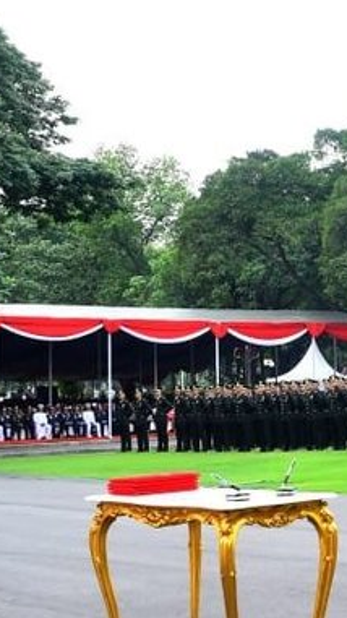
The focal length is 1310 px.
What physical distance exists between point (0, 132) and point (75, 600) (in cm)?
2273

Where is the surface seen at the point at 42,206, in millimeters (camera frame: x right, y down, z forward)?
(-3359, -2636, 34013)

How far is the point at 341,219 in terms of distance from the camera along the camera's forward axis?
4435cm

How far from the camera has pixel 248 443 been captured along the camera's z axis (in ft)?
99.0

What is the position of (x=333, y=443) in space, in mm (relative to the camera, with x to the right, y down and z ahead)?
(3533, 2978, 28959)

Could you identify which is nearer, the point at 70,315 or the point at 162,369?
the point at 70,315

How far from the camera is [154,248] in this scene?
66087 millimetres

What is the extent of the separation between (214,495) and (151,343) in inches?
1432

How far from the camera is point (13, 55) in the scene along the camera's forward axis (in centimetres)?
3402

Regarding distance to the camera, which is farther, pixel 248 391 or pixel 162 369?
pixel 162 369

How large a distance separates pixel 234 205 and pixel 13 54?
16324mm

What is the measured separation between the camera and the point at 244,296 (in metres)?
50.5

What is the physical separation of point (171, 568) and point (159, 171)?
5782cm

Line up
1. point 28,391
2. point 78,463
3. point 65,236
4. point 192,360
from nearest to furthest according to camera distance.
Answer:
point 78,463
point 192,360
point 28,391
point 65,236

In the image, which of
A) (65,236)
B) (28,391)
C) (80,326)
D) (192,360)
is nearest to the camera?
(80,326)

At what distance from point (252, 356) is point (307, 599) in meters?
39.7

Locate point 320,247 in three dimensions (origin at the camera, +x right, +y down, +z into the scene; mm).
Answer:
(5436, -2283, 48416)

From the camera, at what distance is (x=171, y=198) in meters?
66.7

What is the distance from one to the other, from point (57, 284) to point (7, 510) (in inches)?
1894

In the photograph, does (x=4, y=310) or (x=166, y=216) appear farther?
(x=166, y=216)

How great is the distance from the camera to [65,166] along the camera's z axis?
33152mm

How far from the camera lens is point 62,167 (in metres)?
33.0

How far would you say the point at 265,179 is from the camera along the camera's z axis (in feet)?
162
